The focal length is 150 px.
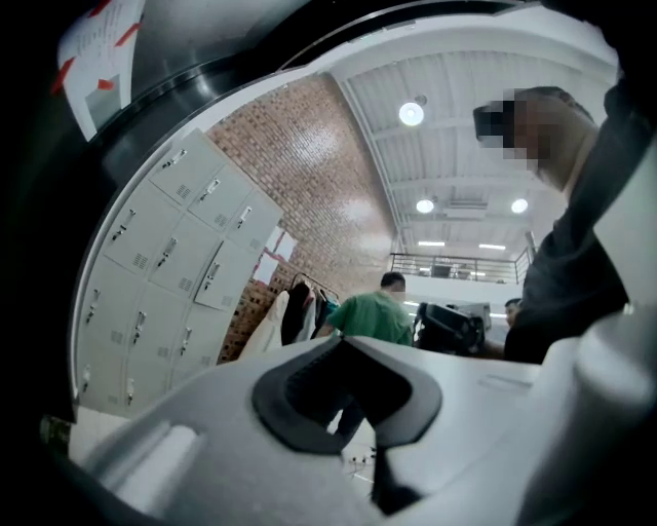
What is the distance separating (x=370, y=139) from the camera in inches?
134.80

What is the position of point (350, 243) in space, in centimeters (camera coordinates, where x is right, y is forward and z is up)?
(36.0, 305.3, 33.9)

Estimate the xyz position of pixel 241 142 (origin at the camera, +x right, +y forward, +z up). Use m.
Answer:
(-0.885, 1.161, 1.160)

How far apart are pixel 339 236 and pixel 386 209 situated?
310.9 centimetres

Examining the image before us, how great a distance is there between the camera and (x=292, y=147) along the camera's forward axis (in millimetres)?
1658

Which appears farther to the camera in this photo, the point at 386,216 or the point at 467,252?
the point at 467,252

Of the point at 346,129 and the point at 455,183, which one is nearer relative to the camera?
the point at 346,129

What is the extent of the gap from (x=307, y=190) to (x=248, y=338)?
193.5 centimetres

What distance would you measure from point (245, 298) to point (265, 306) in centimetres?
26.0

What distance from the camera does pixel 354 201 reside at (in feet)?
10.119

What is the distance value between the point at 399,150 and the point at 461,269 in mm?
4466

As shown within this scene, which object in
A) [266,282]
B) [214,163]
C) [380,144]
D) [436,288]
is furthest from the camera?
[436,288]

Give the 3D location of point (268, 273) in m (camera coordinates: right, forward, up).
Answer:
(-0.689, 1.589, -0.138)

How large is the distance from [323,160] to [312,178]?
453 mm

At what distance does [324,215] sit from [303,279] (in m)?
1.108

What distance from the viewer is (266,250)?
1.549 m

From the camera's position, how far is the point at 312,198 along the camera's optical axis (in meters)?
2.071

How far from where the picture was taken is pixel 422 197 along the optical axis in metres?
4.894

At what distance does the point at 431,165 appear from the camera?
376.0 cm

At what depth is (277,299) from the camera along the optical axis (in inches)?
56.95

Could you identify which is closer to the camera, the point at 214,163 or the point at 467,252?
the point at 214,163

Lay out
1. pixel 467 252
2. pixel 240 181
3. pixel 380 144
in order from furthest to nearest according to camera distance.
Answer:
pixel 467 252 → pixel 380 144 → pixel 240 181

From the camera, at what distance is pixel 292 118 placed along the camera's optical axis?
1.568m
